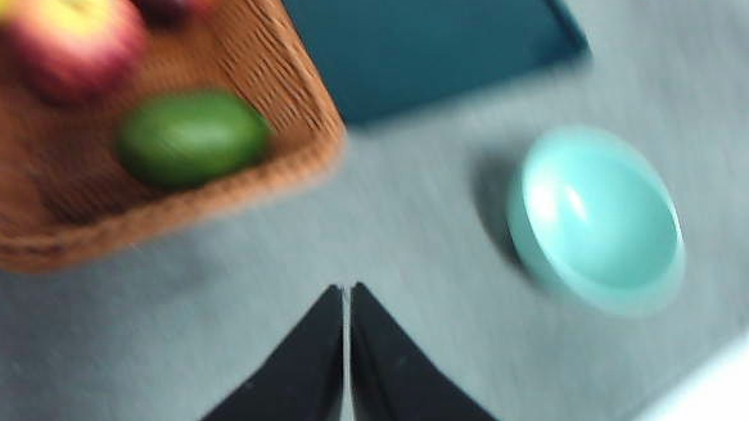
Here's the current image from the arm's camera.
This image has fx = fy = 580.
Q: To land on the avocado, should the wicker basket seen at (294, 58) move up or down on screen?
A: Down
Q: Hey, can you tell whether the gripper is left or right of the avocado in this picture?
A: Right
